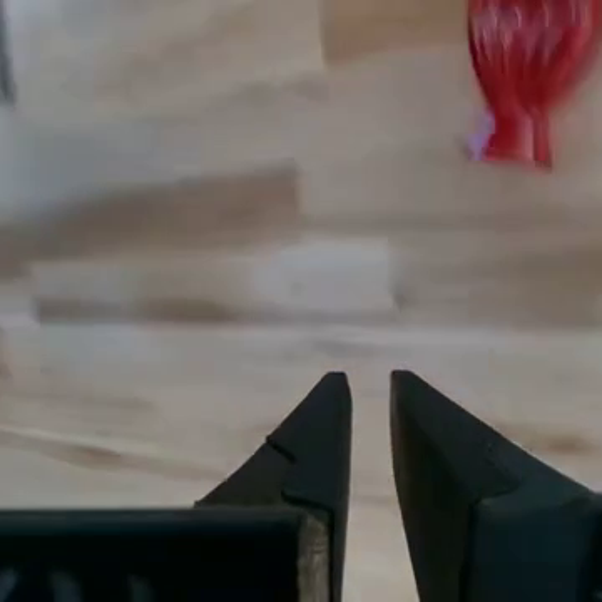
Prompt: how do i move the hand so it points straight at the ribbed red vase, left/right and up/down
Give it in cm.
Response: 6.4 cm right, 7.7 cm up

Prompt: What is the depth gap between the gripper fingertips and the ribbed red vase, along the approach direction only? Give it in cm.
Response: approximately 11.4 cm

